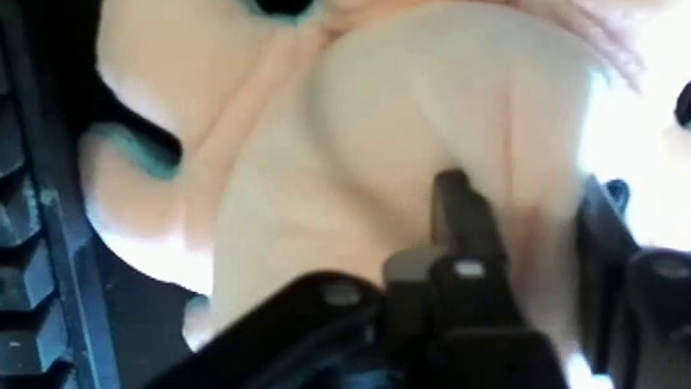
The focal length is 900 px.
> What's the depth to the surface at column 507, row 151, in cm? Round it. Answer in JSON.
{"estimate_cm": 17}
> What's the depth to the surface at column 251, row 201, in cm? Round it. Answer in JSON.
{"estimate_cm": 18}
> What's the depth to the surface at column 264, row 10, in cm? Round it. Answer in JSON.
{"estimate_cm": 22}
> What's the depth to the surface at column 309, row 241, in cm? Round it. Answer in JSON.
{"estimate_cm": 17}
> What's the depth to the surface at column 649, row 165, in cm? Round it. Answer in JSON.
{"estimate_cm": 19}
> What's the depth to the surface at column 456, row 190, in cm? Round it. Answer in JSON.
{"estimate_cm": 16}
